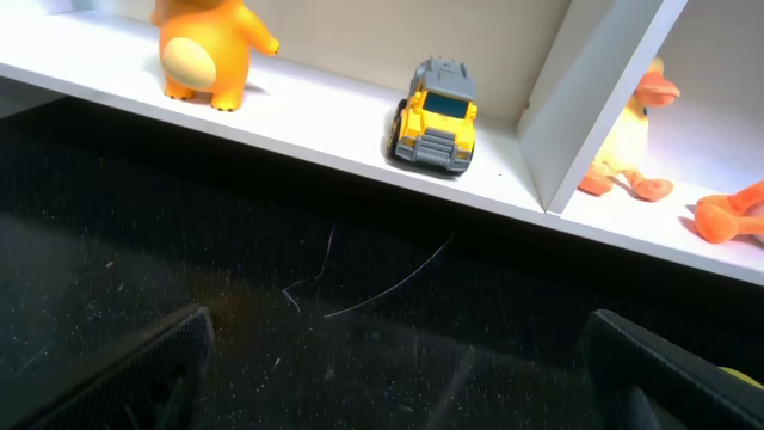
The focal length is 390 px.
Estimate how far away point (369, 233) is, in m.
0.38
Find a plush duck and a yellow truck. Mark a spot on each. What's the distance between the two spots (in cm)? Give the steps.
Plush duck: pixel (618, 157), depth ≈ 33.6 cm
Yellow truck: pixel (433, 127), depth ≈ 27.8 cm
Gap in the image plane ≈ 17.2 cm
Depth gap = 33.6 − 27.8 = 5.8 cm
Distance = √(gap in the image plane² + depth gap²) = √(17.2² + 5.8²) = 18.2 cm
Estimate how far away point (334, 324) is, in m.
0.28
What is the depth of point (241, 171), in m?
0.42
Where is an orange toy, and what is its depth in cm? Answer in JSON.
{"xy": [725, 220], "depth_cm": 32.3}
